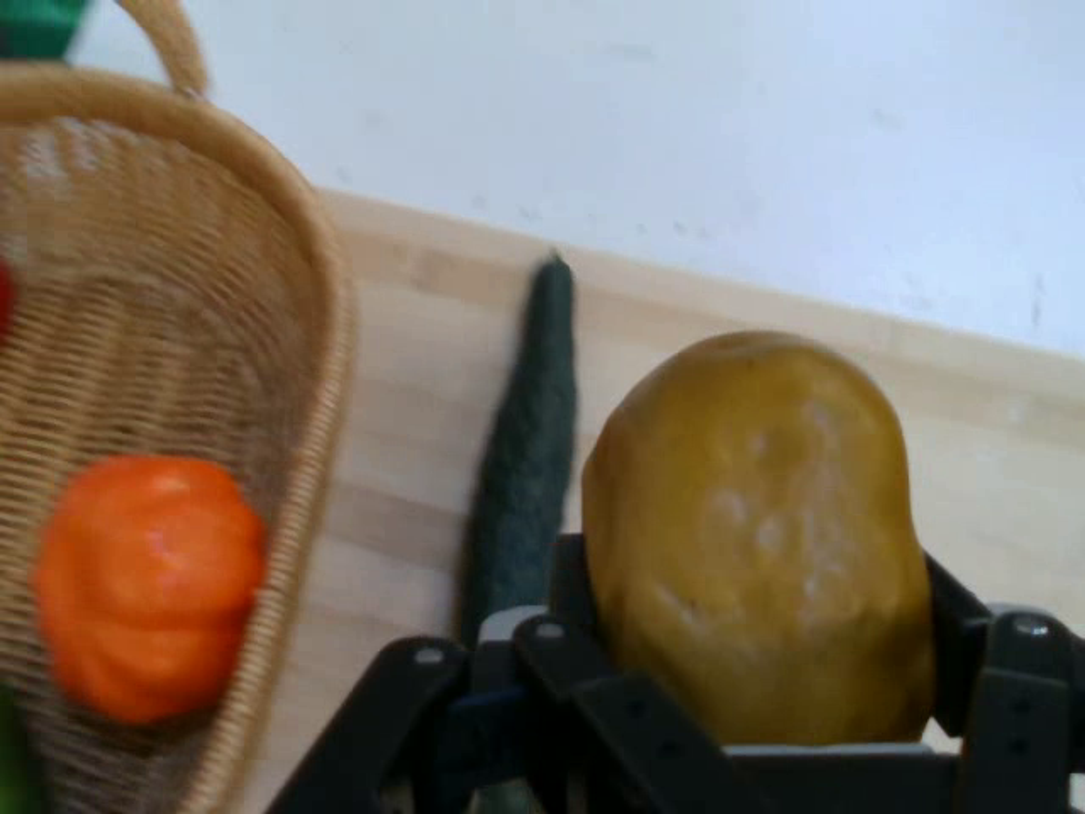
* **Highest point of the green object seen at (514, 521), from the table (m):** 0.033
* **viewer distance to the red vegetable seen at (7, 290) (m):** 0.413
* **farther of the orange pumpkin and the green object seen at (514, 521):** green object
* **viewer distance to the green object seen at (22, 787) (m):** 0.317
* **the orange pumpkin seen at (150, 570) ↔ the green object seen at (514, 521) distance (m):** 0.116
